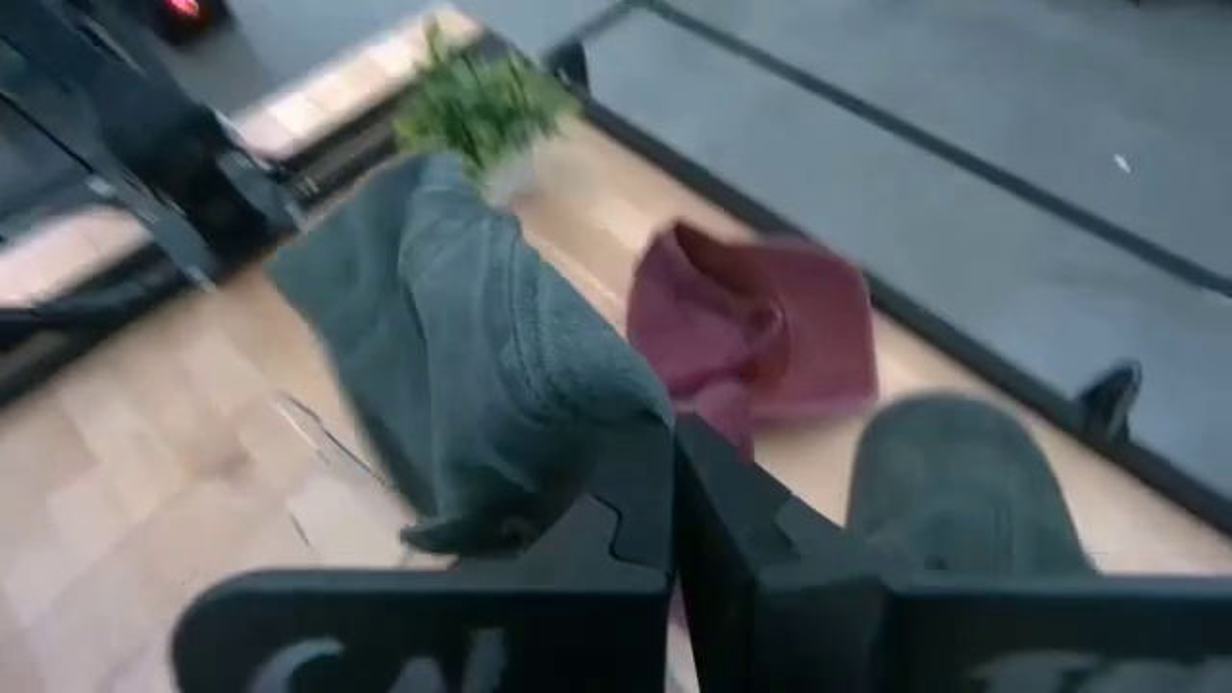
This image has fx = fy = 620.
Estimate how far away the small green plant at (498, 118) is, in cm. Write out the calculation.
Physical span ~ 12.1 cm
Edges: (416, 88), (545, 135)
Apparent span = sqrt((545 - 416)**2 + (135 - 88)**2) = 137 px
Distance = focal length * physical span / apparent span = 620 * 12.1 / 137 = 54.8 cm
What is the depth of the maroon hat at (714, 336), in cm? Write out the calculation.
Physical span ~ 21.6 cm
Edges: (628, 322), (875, 362)
Apparent span = sqrt((875 - 628)**2 + (362 - 322)**2) = 250 px
Distance = focal length * physical span / apparent span = 620 * 21.6 / 250 = 53.6 cm
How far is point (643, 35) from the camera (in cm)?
215.0
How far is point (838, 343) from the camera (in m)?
0.54
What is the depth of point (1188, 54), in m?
1.98
